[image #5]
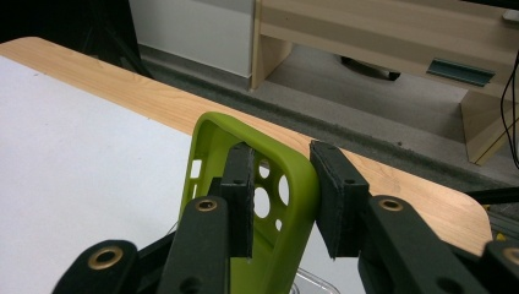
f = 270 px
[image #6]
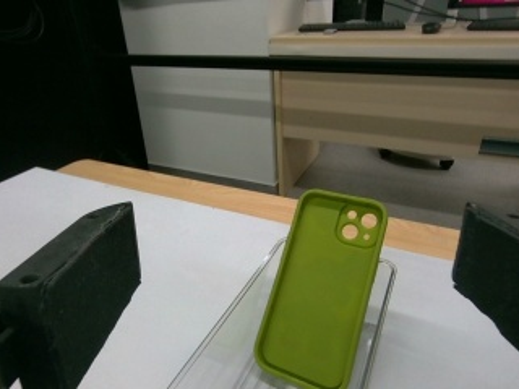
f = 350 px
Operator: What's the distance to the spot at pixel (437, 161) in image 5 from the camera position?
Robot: Roughly 1244 mm.
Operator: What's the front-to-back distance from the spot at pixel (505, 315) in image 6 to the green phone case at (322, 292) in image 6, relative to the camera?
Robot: 203 mm.
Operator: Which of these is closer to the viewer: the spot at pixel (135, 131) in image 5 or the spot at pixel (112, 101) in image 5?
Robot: The spot at pixel (135, 131) in image 5 is the nearer one.
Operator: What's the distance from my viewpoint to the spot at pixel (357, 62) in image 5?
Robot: 1909 mm or so.
